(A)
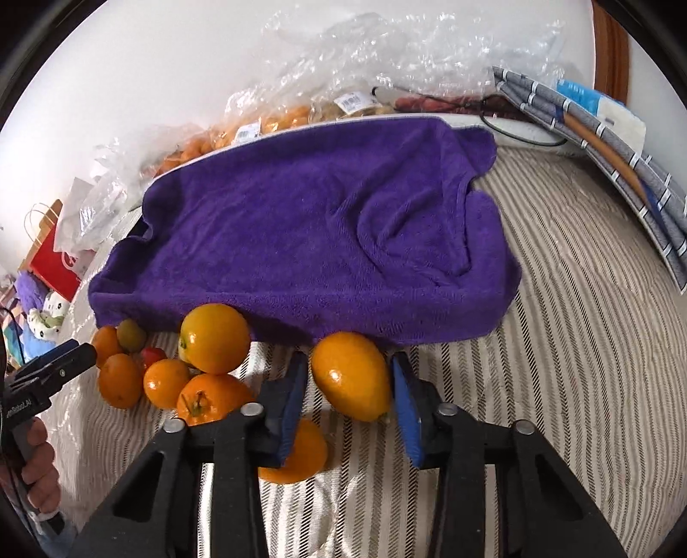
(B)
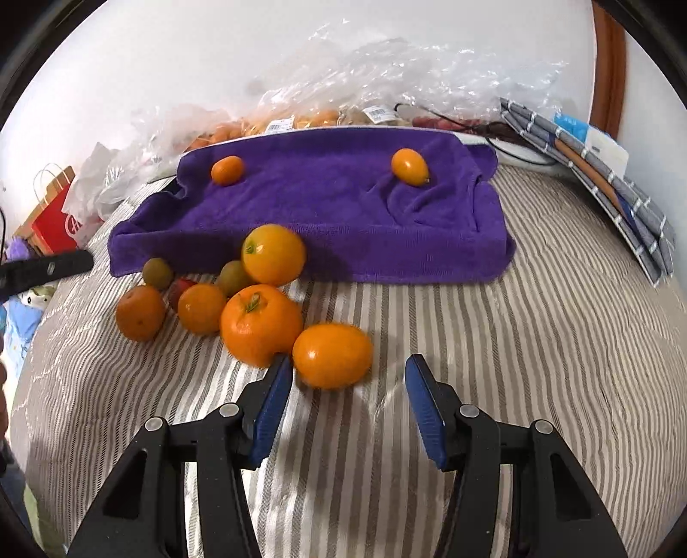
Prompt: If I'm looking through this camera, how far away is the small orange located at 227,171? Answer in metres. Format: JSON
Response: {"result_m": 0.258}

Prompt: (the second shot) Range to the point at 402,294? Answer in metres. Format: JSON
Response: {"result_m": 0.157}

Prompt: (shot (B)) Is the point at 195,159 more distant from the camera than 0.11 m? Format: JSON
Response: {"result": true}

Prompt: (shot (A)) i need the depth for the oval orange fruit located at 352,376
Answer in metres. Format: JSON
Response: {"result_m": 0.099}

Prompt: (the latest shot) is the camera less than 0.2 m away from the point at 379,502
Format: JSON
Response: {"result": true}

